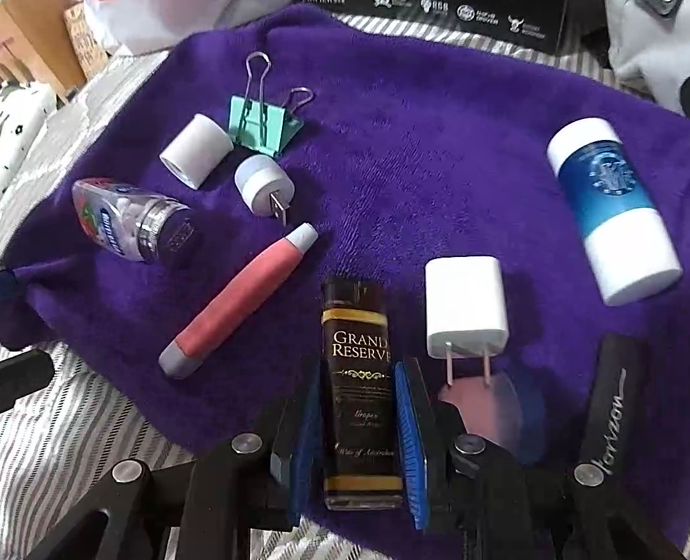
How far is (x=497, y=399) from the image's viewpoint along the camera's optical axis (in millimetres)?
118

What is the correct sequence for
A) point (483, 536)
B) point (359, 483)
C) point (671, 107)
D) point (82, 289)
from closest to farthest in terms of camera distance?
point (483, 536) < point (359, 483) < point (671, 107) < point (82, 289)

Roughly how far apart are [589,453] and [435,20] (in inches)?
10.88

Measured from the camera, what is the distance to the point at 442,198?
17.2 cm

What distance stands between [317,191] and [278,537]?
15.8 cm

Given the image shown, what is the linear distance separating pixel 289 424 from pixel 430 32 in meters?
0.27

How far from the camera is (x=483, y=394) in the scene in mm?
121

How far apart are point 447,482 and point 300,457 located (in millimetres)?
31

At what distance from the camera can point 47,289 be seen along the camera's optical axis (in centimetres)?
17.0

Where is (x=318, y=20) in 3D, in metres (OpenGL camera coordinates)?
(-0.018, 0.161, -0.206)

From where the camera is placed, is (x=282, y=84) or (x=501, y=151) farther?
(x=282, y=84)

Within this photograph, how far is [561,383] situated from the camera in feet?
0.43

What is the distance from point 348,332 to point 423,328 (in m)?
0.04

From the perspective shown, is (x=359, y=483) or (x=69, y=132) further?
(x=69, y=132)

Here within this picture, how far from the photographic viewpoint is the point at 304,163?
196mm

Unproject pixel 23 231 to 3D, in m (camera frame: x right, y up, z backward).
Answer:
(-0.188, 0.027, -0.172)

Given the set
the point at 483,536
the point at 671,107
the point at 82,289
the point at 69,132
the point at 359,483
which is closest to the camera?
the point at 483,536

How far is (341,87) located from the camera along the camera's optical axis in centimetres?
20.9

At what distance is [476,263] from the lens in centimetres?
13.0

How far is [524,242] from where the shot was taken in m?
0.16

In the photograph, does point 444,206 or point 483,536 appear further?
point 444,206

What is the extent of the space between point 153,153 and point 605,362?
10.58 inches

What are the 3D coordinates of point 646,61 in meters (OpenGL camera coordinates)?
(0.165, 0.120, -0.143)
